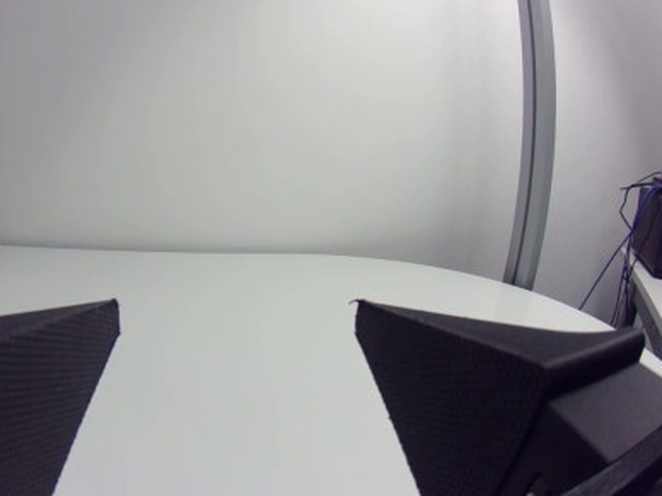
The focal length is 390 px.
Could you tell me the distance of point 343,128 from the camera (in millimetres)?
775

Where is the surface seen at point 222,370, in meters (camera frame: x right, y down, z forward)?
(-0.110, 0.133, 0.389)

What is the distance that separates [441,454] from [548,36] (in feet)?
2.424

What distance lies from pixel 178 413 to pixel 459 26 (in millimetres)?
915

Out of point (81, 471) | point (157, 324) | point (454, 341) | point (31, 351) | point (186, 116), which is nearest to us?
point (31, 351)

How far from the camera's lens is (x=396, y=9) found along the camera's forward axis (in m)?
0.722

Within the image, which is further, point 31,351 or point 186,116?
point 186,116

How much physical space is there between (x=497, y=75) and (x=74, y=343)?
0.985 metres

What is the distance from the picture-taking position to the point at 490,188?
2.964 ft

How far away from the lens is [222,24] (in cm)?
64.9

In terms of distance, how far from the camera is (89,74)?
608 millimetres

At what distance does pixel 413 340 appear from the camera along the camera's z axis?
0.295 feet

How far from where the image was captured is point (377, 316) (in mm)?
108

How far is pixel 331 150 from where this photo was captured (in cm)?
78.4

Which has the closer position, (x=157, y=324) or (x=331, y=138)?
(x=157, y=324)

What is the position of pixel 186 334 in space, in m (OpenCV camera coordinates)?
(-0.173, 0.111, 0.449)

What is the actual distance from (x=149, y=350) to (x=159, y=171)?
1.426 ft

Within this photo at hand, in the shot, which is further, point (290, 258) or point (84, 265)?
point (290, 258)

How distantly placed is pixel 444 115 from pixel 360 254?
0.368m

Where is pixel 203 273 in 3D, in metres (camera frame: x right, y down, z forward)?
(-0.220, 0.047, 0.653)

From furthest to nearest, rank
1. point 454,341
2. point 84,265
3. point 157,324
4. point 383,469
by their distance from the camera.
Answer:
point 84,265, point 157,324, point 383,469, point 454,341

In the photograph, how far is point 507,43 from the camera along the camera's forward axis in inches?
31.66

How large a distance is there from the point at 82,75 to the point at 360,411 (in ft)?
2.513
